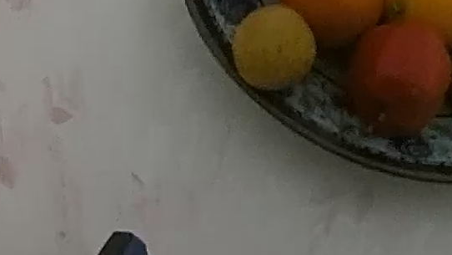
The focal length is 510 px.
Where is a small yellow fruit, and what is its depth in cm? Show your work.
Position in the image: (273, 46)
Opposite edges: (234, 66), (310, 30)
Size in pixels = sqrt((310 - 234)^2 + (66 - 30)^2) = 84 px
True size: about 2.3 cm
Distance from the camera = focal length * true size / size in pixels = 510 * 2.3 / 84 = 14.0 cm
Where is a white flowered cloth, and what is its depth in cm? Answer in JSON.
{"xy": [29, 79], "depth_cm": 15.8}
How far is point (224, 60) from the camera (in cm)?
14.6
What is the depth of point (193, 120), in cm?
15.9
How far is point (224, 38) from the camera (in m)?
0.15
